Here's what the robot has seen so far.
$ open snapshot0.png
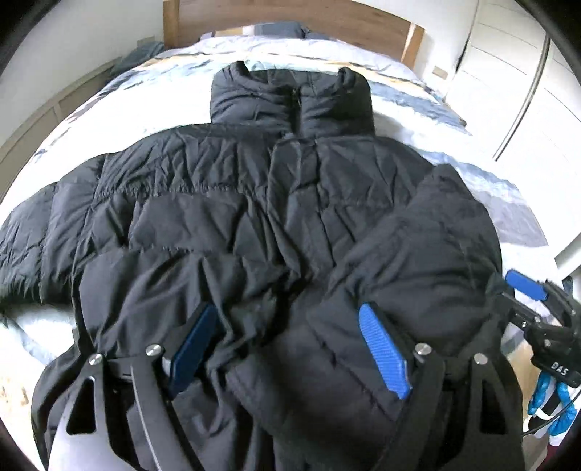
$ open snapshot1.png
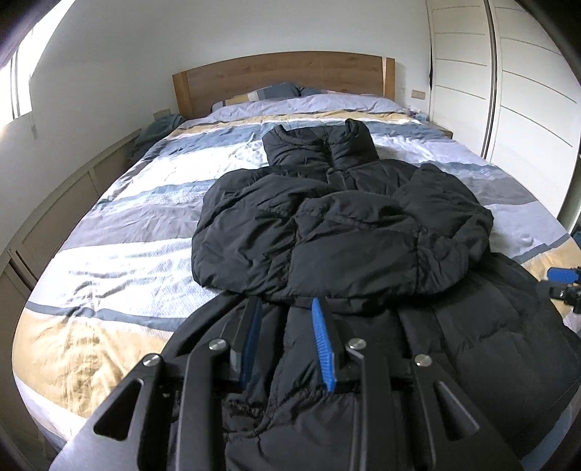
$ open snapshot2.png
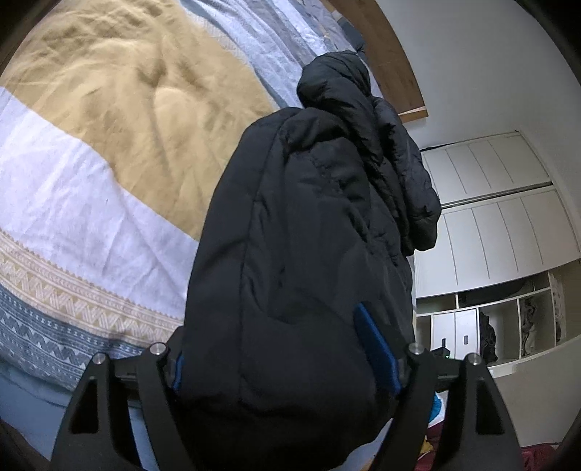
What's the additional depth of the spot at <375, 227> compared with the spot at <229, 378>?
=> around 149 mm
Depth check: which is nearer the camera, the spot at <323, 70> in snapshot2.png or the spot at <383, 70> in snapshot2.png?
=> the spot at <323, 70> in snapshot2.png
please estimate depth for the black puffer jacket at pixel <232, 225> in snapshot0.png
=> around 196 mm
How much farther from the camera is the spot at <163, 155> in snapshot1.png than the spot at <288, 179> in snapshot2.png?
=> 730 mm
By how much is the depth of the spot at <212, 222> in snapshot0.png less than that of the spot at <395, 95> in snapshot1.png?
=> 1359 mm
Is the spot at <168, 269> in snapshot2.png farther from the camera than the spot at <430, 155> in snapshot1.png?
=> nope
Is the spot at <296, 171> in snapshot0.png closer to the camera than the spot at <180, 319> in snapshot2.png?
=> nope
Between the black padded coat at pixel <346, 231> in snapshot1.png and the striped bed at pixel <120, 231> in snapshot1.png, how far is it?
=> around 490 mm
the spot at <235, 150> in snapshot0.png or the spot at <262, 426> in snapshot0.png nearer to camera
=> the spot at <262, 426> in snapshot0.png
